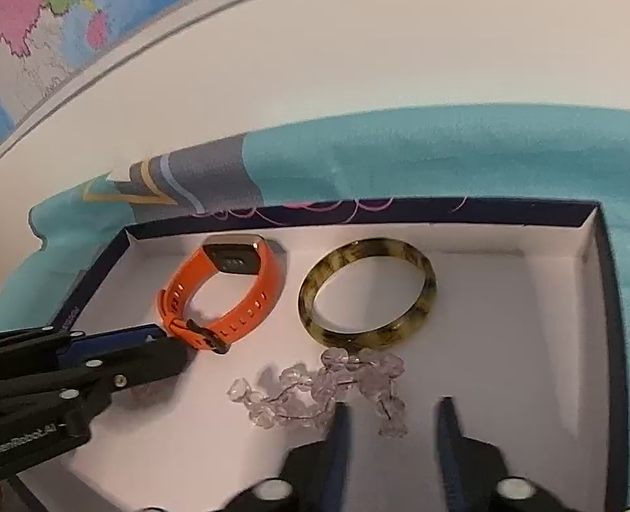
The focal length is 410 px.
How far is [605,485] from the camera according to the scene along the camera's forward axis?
7.6 centimetres

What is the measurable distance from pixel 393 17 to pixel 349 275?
0.14 meters

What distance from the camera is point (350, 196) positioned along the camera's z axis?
0.26 meters

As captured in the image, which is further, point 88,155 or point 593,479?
point 88,155

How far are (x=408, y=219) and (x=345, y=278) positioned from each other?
4.1 cm

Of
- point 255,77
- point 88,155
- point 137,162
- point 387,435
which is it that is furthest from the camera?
point 88,155

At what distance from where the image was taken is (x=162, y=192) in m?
0.34

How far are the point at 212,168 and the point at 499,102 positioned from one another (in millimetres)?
203

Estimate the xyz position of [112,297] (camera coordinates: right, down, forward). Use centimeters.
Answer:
(-14.4, 2.4, 26.3)

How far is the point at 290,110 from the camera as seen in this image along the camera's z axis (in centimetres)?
26.5

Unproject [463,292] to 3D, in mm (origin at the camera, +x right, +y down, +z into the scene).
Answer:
(62, 15, 163)

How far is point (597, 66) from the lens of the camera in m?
0.16

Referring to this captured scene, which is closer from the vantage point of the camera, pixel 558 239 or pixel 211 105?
pixel 558 239

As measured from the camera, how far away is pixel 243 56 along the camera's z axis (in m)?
0.25

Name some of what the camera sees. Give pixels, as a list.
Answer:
- clear bead bracelet (322, 393)
- orange watch (229, 296)
- mottled tortoiseshell bangle (369, 293)

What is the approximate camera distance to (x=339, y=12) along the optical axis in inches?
8.17

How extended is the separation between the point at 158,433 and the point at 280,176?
0.18 meters

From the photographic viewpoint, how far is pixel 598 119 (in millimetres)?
169
